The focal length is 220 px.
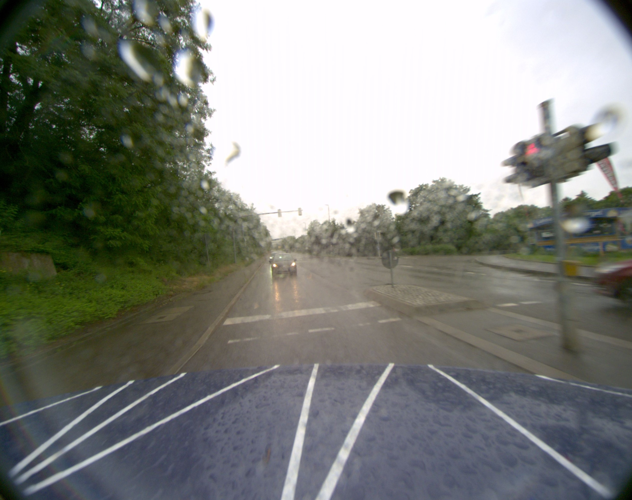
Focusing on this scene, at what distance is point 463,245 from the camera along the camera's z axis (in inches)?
1329

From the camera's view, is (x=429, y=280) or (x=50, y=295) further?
(x=429, y=280)

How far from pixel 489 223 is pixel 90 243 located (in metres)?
63.1

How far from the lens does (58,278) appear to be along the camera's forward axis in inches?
260

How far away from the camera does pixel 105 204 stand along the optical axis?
31.6 feet

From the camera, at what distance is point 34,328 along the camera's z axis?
411cm

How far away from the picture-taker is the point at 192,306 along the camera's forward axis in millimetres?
7543

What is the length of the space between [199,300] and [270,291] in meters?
2.73

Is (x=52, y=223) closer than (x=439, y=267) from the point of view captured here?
Yes

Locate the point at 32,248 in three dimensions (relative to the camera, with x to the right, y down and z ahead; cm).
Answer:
(-859, -13, 669)

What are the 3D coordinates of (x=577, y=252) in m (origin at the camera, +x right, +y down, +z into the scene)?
(16.17, -0.03, 13.81)

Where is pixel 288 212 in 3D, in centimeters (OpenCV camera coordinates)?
(-336, -476, 2637)

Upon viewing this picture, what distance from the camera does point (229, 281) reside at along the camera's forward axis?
45.3 feet

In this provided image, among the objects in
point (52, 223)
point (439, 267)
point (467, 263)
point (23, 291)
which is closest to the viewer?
point (23, 291)

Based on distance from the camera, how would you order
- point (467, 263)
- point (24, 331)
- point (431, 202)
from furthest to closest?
point (431, 202) > point (467, 263) > point (24, 331)

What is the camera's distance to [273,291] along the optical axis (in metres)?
9.62

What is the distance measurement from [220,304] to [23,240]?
570 centimetres

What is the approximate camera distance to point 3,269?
5638mm

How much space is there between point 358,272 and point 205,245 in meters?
12.0

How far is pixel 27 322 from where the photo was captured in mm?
4080

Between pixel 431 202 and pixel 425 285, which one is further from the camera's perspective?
pixel 431 202

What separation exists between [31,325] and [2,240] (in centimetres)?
414

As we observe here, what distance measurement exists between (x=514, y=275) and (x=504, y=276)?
0.52m
